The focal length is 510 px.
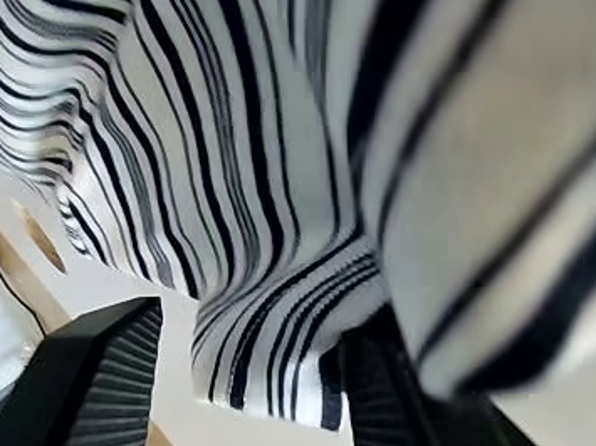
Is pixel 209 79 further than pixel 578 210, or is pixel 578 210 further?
pixel 209 79

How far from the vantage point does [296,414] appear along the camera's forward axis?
0.104 meters

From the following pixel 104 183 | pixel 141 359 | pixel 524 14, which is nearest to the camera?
pixel 524 14

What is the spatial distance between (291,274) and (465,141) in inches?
1.77

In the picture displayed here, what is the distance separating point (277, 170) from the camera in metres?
0.089

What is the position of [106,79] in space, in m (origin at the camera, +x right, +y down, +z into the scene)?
(-0.040, -0.029, 0.107)

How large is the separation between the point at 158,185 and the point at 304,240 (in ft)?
0.130

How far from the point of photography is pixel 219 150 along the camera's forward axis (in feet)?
0.313

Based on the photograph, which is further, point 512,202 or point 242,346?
point 242,346

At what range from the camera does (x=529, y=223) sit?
5.7cm

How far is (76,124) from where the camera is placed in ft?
0.400

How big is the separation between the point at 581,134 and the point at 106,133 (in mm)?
97

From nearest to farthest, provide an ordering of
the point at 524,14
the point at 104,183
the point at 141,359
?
the point at 524,14, the point at 141,359, the point at 104,183

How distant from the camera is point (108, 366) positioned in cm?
6.9

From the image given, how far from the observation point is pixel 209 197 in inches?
4.03

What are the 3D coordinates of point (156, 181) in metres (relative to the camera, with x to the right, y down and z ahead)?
(-0.031, -0.009, 0.112)

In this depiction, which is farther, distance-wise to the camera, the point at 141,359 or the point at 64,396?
the point at 141,359

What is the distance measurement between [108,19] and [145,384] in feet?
0.221

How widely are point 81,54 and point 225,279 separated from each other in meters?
0.054

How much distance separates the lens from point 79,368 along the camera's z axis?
0.065 metres

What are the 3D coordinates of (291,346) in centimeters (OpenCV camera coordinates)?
(-0.1, 2.4, 9.8)

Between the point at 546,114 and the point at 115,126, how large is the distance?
0.291 feet

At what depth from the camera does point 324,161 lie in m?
0.083
